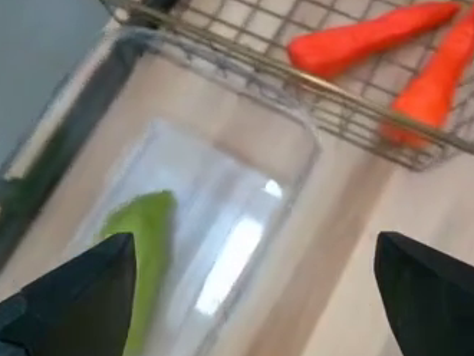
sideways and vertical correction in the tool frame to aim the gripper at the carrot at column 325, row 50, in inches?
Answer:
Right 2.9 in, up 1.0 in
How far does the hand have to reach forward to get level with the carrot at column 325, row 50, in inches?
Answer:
10.3 in
